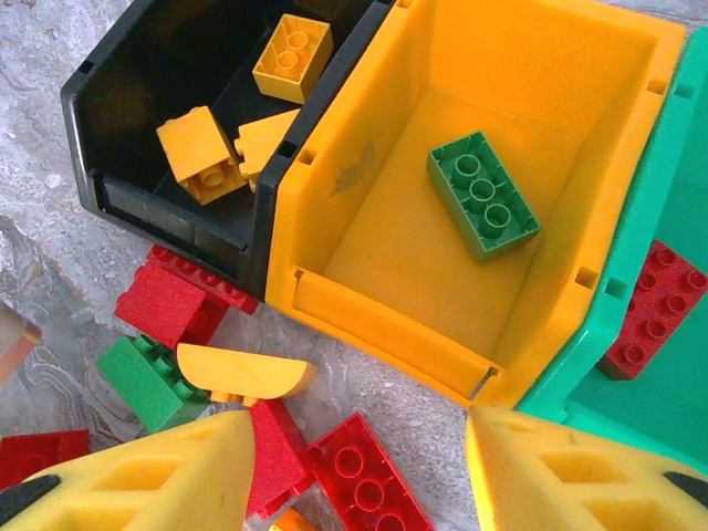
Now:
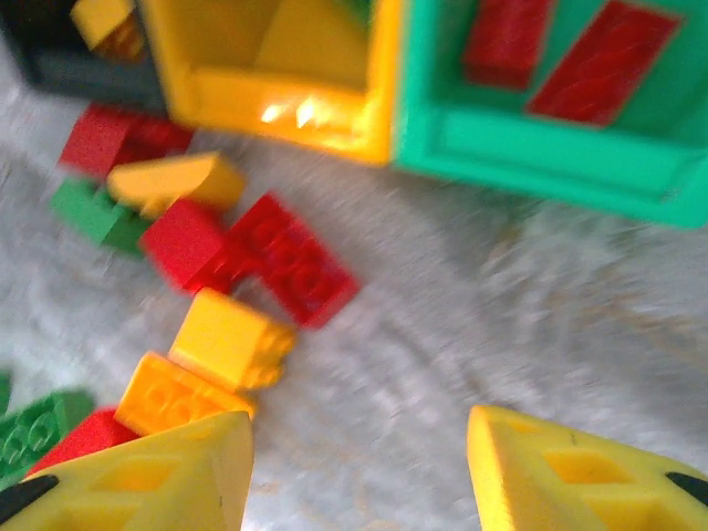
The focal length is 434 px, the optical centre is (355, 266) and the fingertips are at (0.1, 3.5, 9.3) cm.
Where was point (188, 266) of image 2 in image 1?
[266, 488]
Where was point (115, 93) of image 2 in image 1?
[195, 250]
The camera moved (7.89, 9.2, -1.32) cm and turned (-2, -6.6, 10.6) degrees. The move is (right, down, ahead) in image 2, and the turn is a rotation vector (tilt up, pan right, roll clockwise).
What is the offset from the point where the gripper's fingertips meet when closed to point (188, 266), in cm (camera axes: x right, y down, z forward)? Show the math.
In image 1: (266, 488)
Lens distortion: small
Without the rotation = (266, 488) rotated by (2, 6.6, -10.6) degrees = (357, 475)
Shift in y = 475 − 266 = 209 px
Pixels from centre = 475 − 266 = 209 px
Depth = (focal length × move down − pixels from centre × move ahead) ÷ shift = (434 × 9.2 − 209 × (-1.32)) ÷ 209 = (3992.8 − (-275.88)) ÷ 209 = 4268.68 ÷ 209 = 20.4 cm
Right of the camera = (x − centre x) × depth ÷ focal length = (188 − 355) × 20.4 ÷ 434 = -7.8 cm
Down from the camera = (y − centre y) × depth ÷ focal length = (266 − 266) × 20.4 ÷ 434 = 0.0 cm
Offset = (right, down, depth) − fingertips = (-7.8, 0.0, 20.4) − (0.1, 3.5, 9.3) = (-7.9, -3.5, 11.1) cm
Is that point where the fingertips would close? no
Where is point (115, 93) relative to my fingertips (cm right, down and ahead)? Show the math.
In image 1: (195, 250)
Lens distortion: small
Without the rotation = (195, 250) rotated by (2, 6.6, -10.6) degrees = (248, 260)
Shift in y = 260 − 93 = 167 px
Pixels from centre = 260 − 266 = -6 px
Depth = (focal length × move down − pixels from centre × move ahead) ÷ shift = (434 × 9.2 − (-6) × (-1.32)) ÷ 167 = (3992.8 − 7.92) ÷ 167 = 3984.88 ÷ 167 = 23.9 cm
Right of the camera ≈ -13.4 cm
Down from the camera ≈ -9.6 cm
Offset = (right, down, depth) − fingertips = (-13.4, -9.6, 23.9) − (0.1, 3.5, 9.3) = (-13.5, -13.1, 14.6) cm
Is that point where the fingertips would close? no
